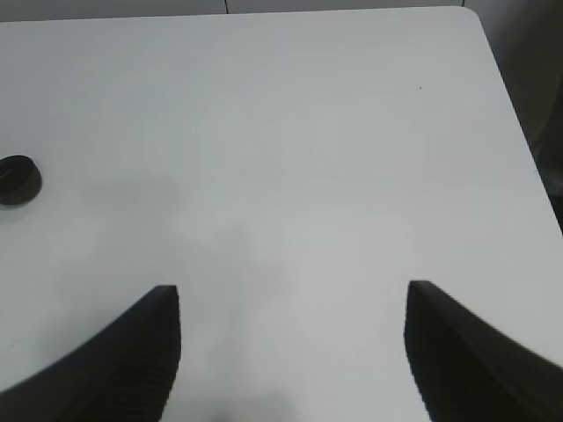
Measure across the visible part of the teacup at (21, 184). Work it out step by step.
Actual size ≈ 5.0 cm
Edges: (21, 156), (21, 205)
Size in pixels = 205 - 156 = 49 px
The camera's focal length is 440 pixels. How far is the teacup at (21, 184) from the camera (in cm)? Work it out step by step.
Distance from the camera = focal length × actual size / size in pixels = 440 × 5.0 / 49 = 44.9 cm
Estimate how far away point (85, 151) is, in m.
0.482
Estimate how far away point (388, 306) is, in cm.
38.5
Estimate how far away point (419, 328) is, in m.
0.109
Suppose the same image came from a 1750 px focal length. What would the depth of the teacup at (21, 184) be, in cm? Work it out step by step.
Distance from the camera = focal length × actual size / size in pixels = 1750 × 5.0 / 49 = 178.6 cm
